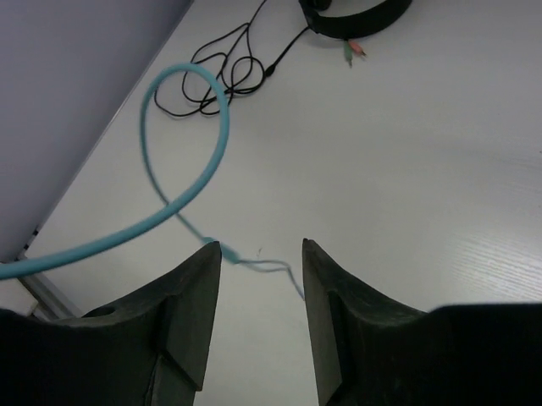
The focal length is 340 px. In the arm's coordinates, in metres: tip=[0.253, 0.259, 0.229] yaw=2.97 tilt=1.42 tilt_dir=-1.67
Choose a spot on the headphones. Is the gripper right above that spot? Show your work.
Headphones: at (362, 24)
Going straight down, the gripper lands at: (359, 325)
Gap right in the image: about 0.064 m
Gap up in the image: about 0.361 m
Image right, in the arm's axes = (cos(yaw), sin(yaw)) = (cos(2.97), sin(2.97)) = (-0.985, 0.171)
Image up, in the arm's axes = (-sin(yaw), cos(yaw)) = (-0.171, -0.985)
Move = gap right * image right + gap up * image up = 0.064 * (-0.985, 0.171) + 0.361 * (-0.171, -0.985) = (-0.125, -0.345) m
New position = tip + move = (0.253, 0.259) + (-0.125, -0.345) = (0.128, -0.086) m
Length of the move = sqrt((-0.125)^2 + (-0.345)^2) = 0.367 m
Lined up (within 0.02 m)? 0.367 >= 0.02, so no
